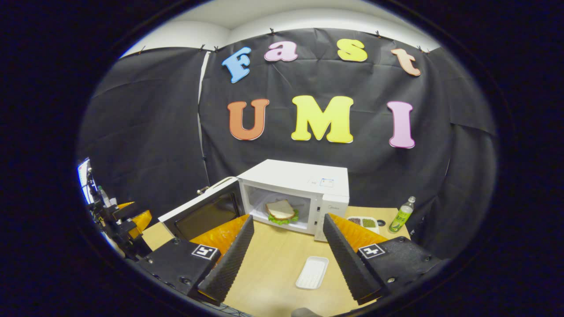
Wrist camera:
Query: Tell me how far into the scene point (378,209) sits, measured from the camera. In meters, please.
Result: Roughly 0.601 meters.
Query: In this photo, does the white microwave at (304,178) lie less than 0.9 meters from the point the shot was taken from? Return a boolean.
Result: True
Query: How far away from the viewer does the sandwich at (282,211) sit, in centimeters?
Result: Roughly 57.7 centimeters.
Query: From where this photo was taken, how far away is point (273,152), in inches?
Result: Roughly 35.8 inches.
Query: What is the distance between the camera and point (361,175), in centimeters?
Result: Roughly 73.3 centimeters.
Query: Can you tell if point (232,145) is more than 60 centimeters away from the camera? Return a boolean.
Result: True
